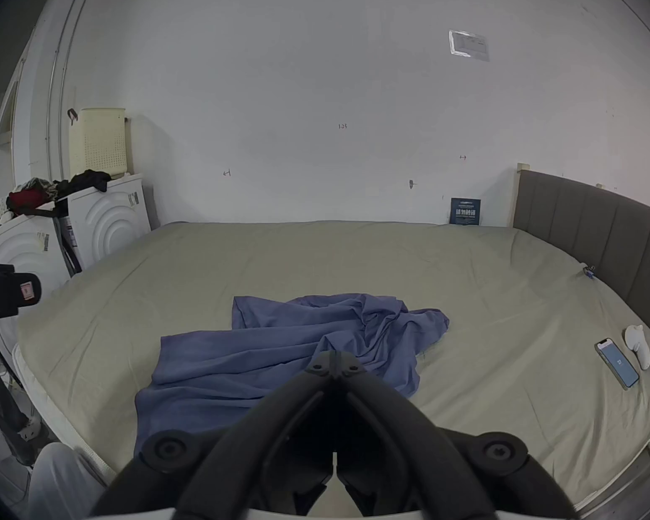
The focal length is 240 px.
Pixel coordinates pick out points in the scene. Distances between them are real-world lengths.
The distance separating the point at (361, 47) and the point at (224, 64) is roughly 73.5 centimetres.
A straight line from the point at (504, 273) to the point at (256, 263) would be 74.6 centimetres long.
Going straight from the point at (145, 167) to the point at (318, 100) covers 122.3 centimetres.
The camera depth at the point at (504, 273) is 55.5 centimetres.
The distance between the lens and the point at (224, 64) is 92.5 centimetres.
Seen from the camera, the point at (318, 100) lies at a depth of 97.7 centimetres.
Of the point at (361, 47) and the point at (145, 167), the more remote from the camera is the point at (145, 167).
